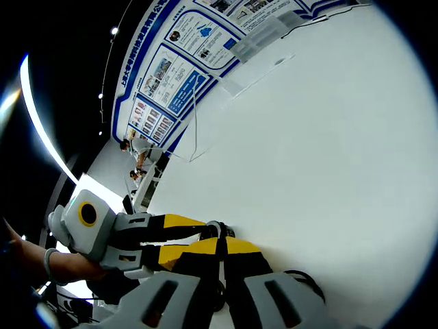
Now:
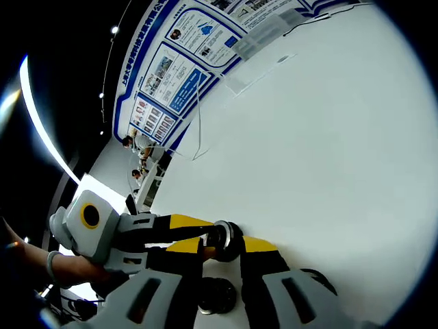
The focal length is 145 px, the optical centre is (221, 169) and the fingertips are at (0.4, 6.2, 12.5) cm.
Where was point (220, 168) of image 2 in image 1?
[214, 170]
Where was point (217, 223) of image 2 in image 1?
[210, 223]
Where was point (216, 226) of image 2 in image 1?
[208, 226]
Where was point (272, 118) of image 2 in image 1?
[266, 121]
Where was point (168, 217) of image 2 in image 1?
[163, 217]
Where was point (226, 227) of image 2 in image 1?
[217, 227]
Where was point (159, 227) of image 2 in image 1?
[154, 226]
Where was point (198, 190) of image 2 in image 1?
[192, 191]
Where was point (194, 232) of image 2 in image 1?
[186, 231]
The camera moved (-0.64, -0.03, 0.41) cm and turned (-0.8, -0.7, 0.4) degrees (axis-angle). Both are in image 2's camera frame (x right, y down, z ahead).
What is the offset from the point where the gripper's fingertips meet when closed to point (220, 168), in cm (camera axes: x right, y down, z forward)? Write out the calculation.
Match in image 1: (214, 170)
Lens distortion: small
With the camera's turn undone = (214, 170) rotated by (0.8, 0.7, -0.4) degrees = (216, 168)
Parallax in x = 216 - 220 = -4 px, too small to triangulate
Estimated depth ≈ 24.8 cm
Right of the camera = (x - centre x) · depth / focal length = (220 - 221) · 24.8 / 145 = -0.2 cm
Down from the camera = (y - centre y) · depth / focal length = (168 - 169) · 24.8 / 145 = -0.2 cm
From the fingertips = (right, down, depth) - fingertips = (-0.2, -0.2, 24.8) - (0.4, 6.2, 12.5) = (-0.6, -6.4, 12.3) cm
If I closed now, would that point be between the fingertips? no
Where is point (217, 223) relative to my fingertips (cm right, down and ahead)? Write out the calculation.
Match in image 1: (210, 223)
Lens distortion: small
With the camera's turn undone = (210, 223) rotated by (0.8, 0.7, -0.4) degrees = (212, 221)
Parallax in x = 212 - 217 = -5 px, too small to triangulate
Estimated depth ≈ 14.3 cm
Right of the camera ≈ -0.4 cm
Down from the camera ≈ 5.5 cm
From the fingertips = (right, down, depth) - fingertips = (-0.4, 5.5, 14.3) - (0.4, 6.2, 12.5) = (-0.8, -0.7, 1.8) cm
If I closed now, would that point be between the fingertips? no
